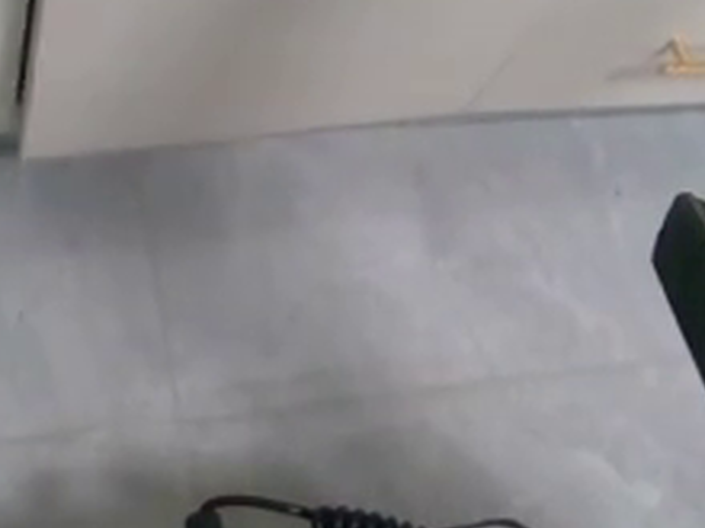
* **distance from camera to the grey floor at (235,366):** 907 mm.
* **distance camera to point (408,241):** 1021 mm.
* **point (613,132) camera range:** 1184 mm.
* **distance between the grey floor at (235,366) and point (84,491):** 170 mm.
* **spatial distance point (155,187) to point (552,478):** 448 mm.
